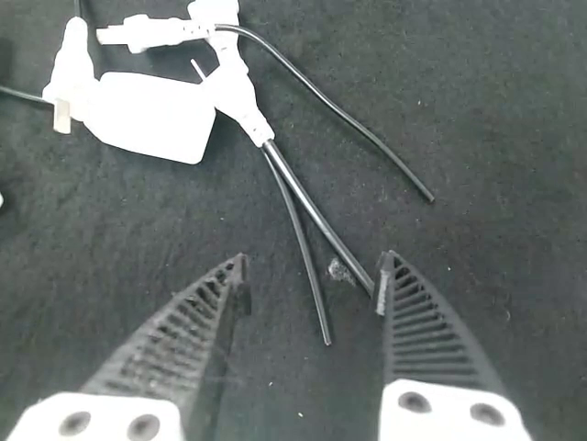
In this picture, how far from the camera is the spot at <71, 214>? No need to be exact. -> Approximately 7 in
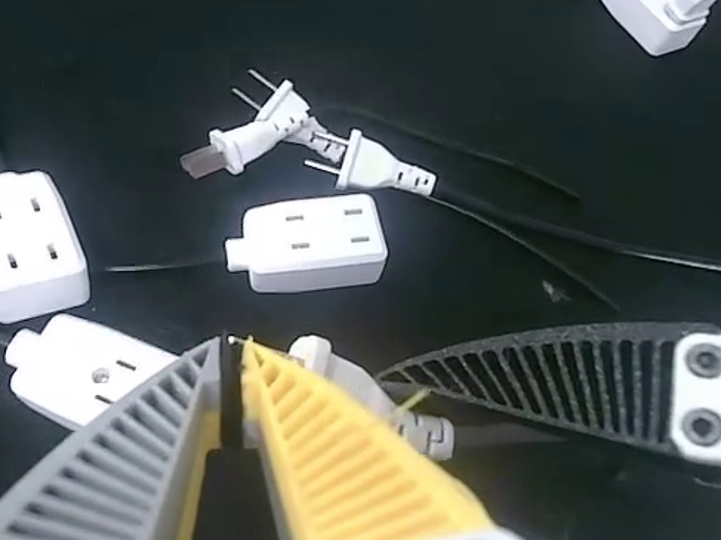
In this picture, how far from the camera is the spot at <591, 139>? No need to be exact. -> Approximately 12 in
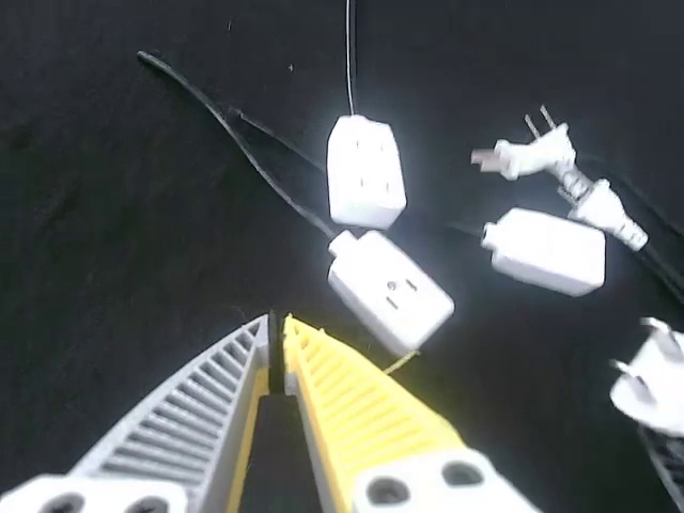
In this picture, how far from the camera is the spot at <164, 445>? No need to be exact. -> Approximately 3 in
